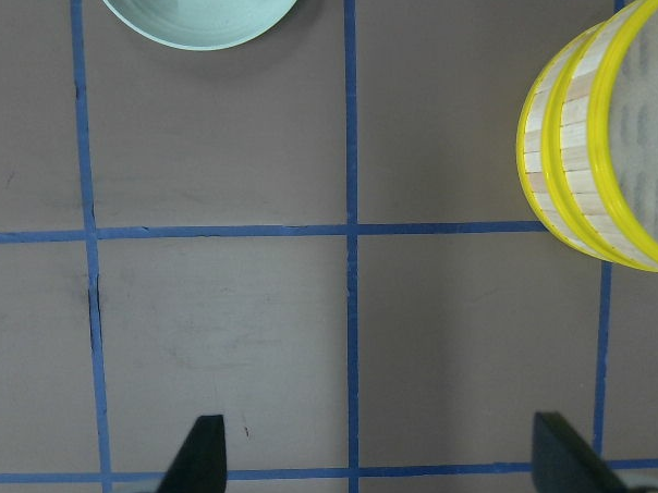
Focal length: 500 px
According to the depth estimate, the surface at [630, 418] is four hundred eighty-eight millimetres from the camera.
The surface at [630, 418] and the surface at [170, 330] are four hundred fifty-three millimetres apart.
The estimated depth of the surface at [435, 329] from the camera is four hundred seventy-eight millimetres.
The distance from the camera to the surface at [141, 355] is four hundred eighty-one millimetres.
